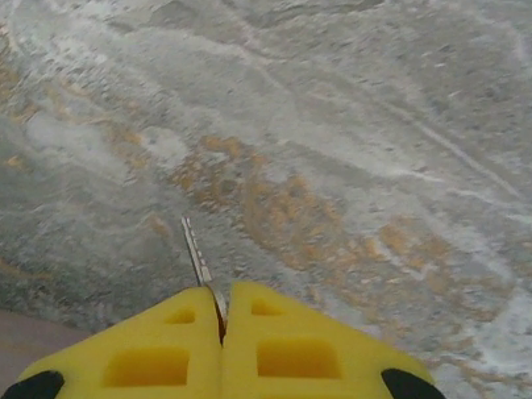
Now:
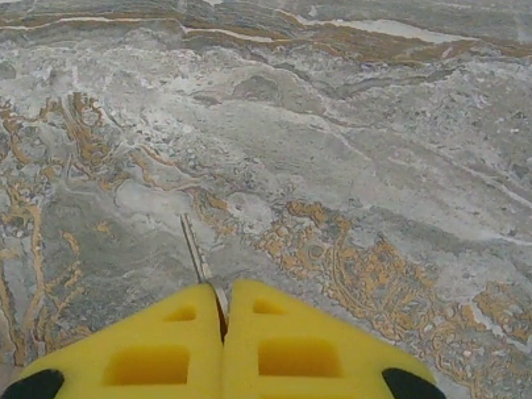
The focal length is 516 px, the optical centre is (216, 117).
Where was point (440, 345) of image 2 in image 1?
[341, 274]
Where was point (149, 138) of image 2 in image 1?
[60, 68]
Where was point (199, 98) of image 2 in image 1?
[114, 24]
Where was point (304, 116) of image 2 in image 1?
[225, 46]
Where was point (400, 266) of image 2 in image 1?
[311, 201]
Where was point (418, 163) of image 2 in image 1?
[337, 98]
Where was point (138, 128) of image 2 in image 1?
[49, 57]
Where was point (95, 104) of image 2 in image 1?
[2, 30]
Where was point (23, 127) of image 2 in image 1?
out of view
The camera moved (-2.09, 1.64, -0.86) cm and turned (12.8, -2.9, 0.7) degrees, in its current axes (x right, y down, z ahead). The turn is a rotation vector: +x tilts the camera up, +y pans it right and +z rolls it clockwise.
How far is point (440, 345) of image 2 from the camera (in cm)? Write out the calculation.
Same point in image 1: (341, 274)
Lens distortion: small
Without the rotation = (341, 274) rotated by (-12.8, 2.9, -0.7) degrees = (386, 413)
Disparity in y = 413 - 345 = 68 px
Pixels from centre = 413 - 117 = 296 px
Depth = (focal length × move down - pixels from centre × move ahead) / disparity = (516 × 1.64 - 296 × (-0.86)) / 68 = (846.24 - (-254.56)) / 68 = 1100.8 / 68 = 16.2 cm
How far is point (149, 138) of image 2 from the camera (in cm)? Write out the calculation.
Same point in image 1: (60, 68)
Lens distortion: small
Without the rotation = (60, 68) rotated by (-12.8, 2.9, -0.7) degrees = (88, 185)
Disparity in x = 88 - 149 = -61 px
Pixels from centre = 88 - 216 = -128 px
Depth = (focal length × move right - pixels from centre × move ahead) / disparity = (516 × (-2.09) - (-128) × (-0.86)) / (-61) = (-1078.44 - 110.08) / (-61) = -1188.52 / (-61) = 19.5 cm
